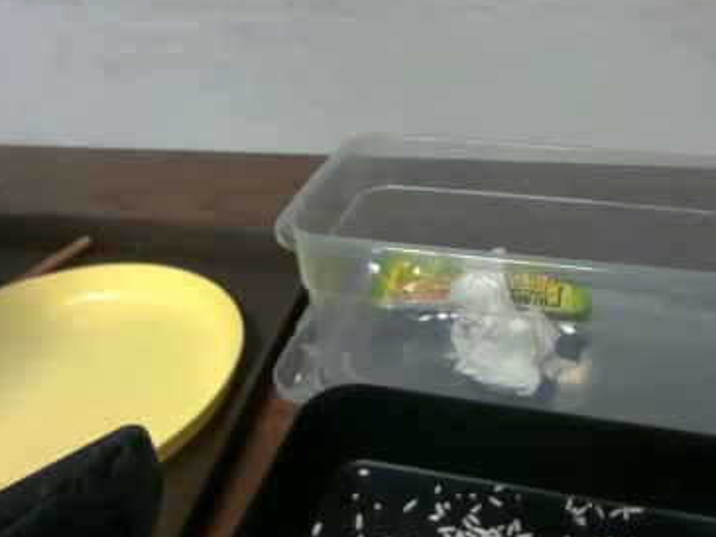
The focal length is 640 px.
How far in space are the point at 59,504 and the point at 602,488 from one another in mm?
242

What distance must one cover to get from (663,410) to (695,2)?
0.356 metres

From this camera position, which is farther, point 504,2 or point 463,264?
point 504,2

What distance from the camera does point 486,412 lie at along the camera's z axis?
272 mm

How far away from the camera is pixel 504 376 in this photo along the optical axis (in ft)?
0.994

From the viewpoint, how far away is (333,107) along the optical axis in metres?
0.596

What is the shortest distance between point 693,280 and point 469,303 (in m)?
0.098

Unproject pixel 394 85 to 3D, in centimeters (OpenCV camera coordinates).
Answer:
(3.4, -16.5, 57.2)

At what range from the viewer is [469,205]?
380 mm

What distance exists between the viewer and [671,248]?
0.363 metres

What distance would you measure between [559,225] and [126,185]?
1.274 feet

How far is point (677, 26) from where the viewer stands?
0.490 m

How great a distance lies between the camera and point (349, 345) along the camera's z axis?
0.333 meters

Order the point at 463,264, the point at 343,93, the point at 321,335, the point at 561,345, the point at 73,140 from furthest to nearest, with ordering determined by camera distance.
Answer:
the point at 73,140 > the point at 343,93 > the point at 321,335 > the point at 561,345 > the point at 463,264

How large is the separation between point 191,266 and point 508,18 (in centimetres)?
32.1

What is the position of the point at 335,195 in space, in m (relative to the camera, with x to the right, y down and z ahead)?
(-0.011, -0.039, 0.344)

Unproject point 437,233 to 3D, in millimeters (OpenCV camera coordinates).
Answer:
(50, -22, 393)

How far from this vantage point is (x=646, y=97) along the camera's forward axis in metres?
0.526

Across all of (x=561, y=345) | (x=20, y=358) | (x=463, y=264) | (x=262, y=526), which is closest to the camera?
(x=262, y=526)

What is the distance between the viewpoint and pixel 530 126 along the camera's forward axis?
56.4 centimetres

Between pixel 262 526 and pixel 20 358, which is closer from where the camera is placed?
pixel 262 526

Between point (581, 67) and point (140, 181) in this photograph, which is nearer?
point (581, 67)

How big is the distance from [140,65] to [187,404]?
38.9cm
